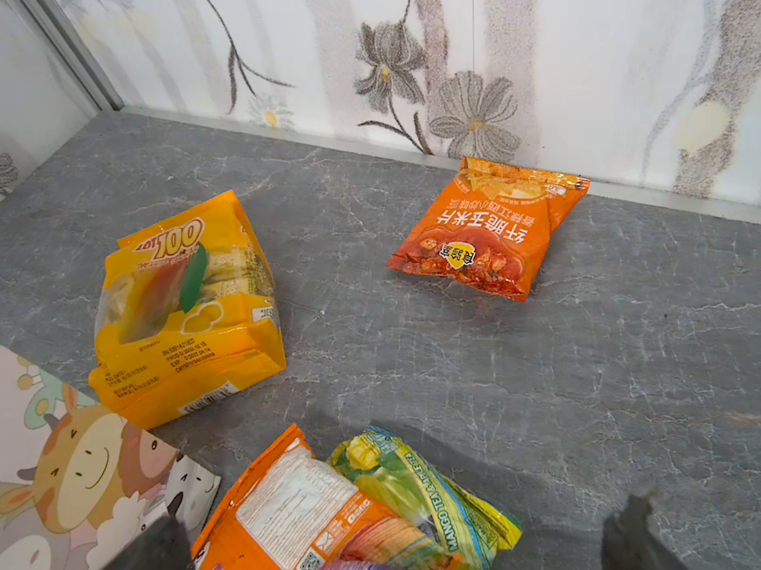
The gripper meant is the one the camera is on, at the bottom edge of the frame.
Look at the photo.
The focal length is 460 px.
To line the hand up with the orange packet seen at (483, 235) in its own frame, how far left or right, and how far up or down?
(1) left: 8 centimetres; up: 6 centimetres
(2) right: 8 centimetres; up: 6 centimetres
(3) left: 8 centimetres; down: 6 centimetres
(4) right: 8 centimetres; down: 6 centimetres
(4) right: 8 centimetres; down: 6 centimetres
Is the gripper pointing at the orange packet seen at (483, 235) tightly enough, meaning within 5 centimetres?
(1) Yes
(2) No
(2) No
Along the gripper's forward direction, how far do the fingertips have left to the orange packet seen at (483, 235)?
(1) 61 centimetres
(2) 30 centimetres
(2) 30 centimetres
